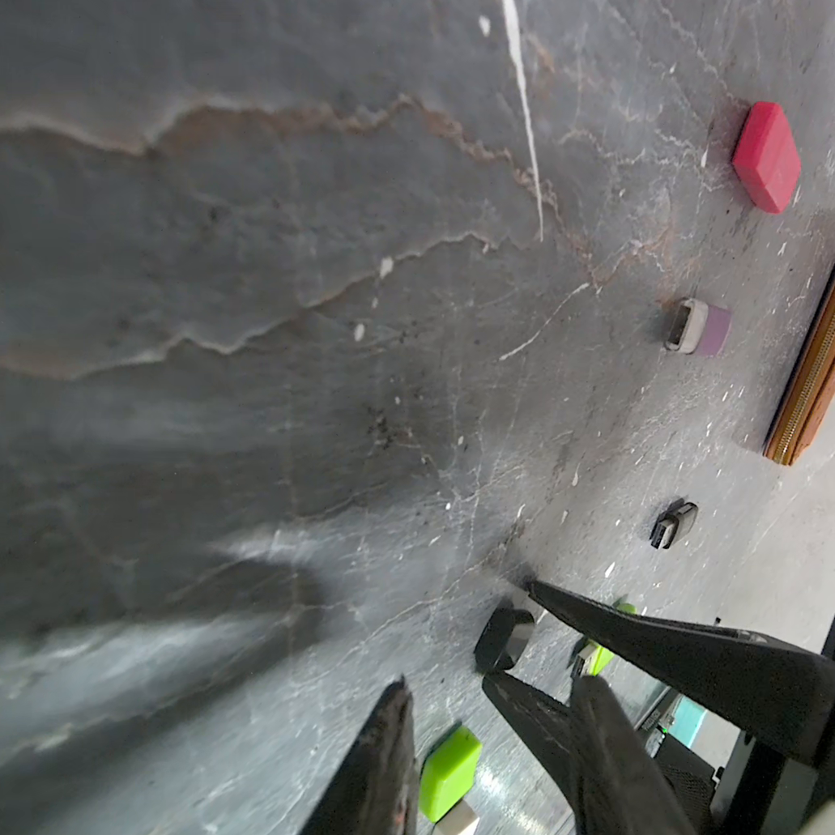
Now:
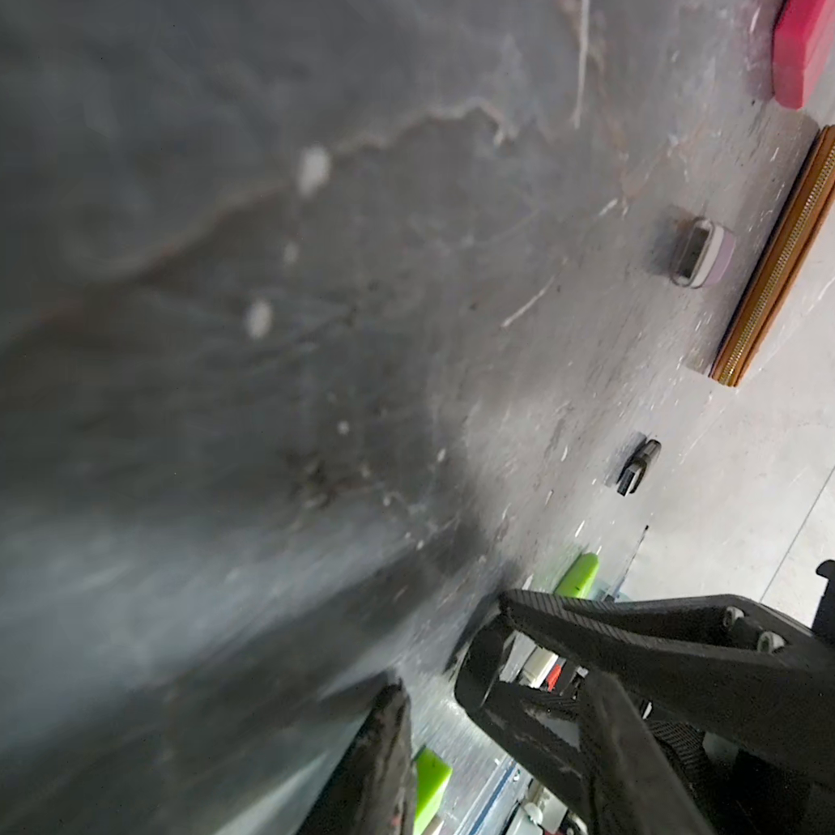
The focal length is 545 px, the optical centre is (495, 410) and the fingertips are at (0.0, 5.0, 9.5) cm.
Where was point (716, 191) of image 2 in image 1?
[704, 278]
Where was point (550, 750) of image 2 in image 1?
[540, 722]
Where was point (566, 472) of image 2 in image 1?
[580, 499]
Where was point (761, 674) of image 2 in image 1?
[731, 646]
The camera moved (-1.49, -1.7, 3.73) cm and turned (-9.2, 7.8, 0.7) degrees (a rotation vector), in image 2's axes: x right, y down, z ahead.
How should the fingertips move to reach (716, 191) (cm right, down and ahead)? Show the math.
Same point in image 1: (704, 278)
Lens distortion: small
Corrected for the turn = (704, 278) rotated by (9.2, -7.8, -0.7) degrees = (629, 186)
Parallax in x = 629 - 716 = -87 px
Pixels from centre = 629 - 495 = 134 px
Depth = (focal length × move right - pixels from centre × move ahead) / parallax = (545 × (-1.49) - 134 × 3.73) / (-87) = (-812.05 - 499.82) / (-87) = -1311.87 / (-87) = 15.1 cm
Right of the camera ≈ 6.1 cm
Down from the camera ≈ -5.7 cm
From the fingertips = (right, down, depth) - fingertips = (6.1, -5.7, 15.1) - (0.0, 5.0, 9.5) = (6.1, -10.7, 5.6) cm
Between the fingers? no
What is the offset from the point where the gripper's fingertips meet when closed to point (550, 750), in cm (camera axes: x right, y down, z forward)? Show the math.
Same point in image 1: (540, 722)
Lens distortion: small
Corrected for the turn = (540, 722) rotated by (9.2, -7.8, -0.7) degrees = (468, 614)
Parallax in y = 614 - 750 = -136 px
Pixels from centre = 614 - 410 = 204 px
Depth = (focal length × move down - pixels from centre × move ahead) / parallax = (545 × (-1.7) - 204 × 3.73) / (-136) = (-926.5 - 760.92) / (-136) = -1687.42 / (-136) = 12.4 cm
Right of the camera ≈ 1.3 cm
Down from the camera ≈ 7.3 cm
From the fingertips = (right, down, depth) - fingertips = (1.3, 7.3, 12.4) - (0.0, 5.0, 9.5) = (1.3, 2.3, 2.9) cm
Between the fingers? no
